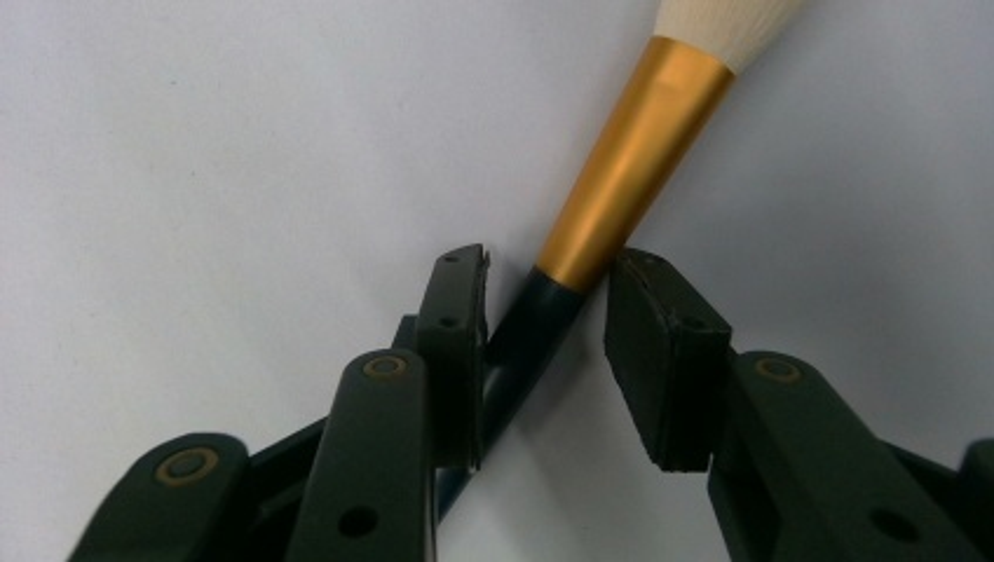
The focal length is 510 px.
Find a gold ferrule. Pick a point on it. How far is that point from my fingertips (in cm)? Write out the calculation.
Where the fingertips would meet: at (542, 290), depth ~ 11.2 cm
Gold ferrule: at (681, 78), depth ~ 8.5 cm
Forward = object depth - fingertip depth = 8.5 - 11.2 = -2.7 cm
Right of the fingertips ~ 2.1 cm
Down from the fingertips ~ -3.6 cm
Total distance = sqrt(forward**2 + right**2 + down**2) = sqrt((-2.7)**2 + 2.1**2 + (-3.6)**2) = 5.0 cm
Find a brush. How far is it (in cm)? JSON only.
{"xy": [713, 36], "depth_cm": 8.1}
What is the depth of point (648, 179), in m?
0.091
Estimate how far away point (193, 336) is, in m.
0.123
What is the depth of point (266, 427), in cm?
12.8
